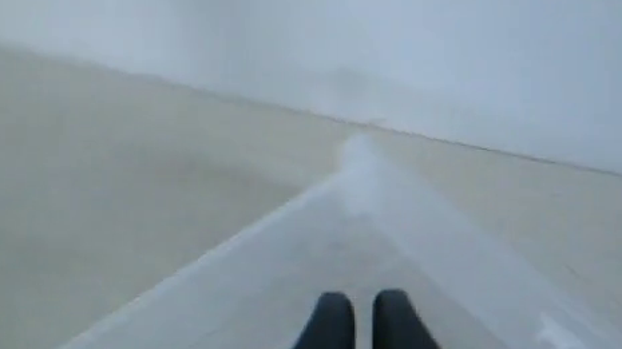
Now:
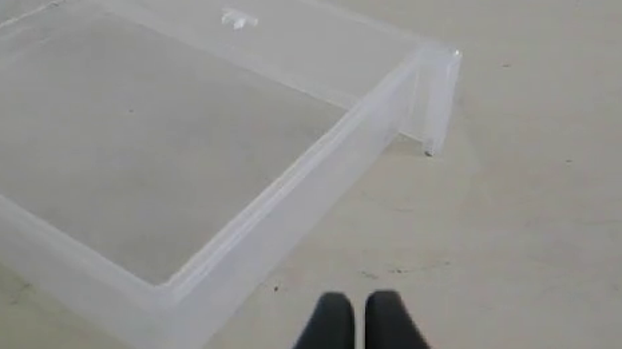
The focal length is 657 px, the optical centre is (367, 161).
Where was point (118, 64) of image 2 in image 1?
out of view
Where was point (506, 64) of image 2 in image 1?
out of view
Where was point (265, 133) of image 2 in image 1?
out of view
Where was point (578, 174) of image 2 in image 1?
out of view
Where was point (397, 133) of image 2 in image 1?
out of view
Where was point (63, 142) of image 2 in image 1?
out of view
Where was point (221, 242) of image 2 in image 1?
out of view
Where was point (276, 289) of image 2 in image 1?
out of view
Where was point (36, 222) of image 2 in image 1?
out of view
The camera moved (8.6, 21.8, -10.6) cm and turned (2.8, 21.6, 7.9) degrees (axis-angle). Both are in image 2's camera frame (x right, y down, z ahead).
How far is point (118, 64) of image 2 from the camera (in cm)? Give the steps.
Match in image 1: out of view, so can't triangulate
Estimated depth ≈ 48.1 cm
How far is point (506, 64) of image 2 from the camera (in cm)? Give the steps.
Match in image 1: out of view, so can't triangulate
Estimated depth ≈ 54.6 cm
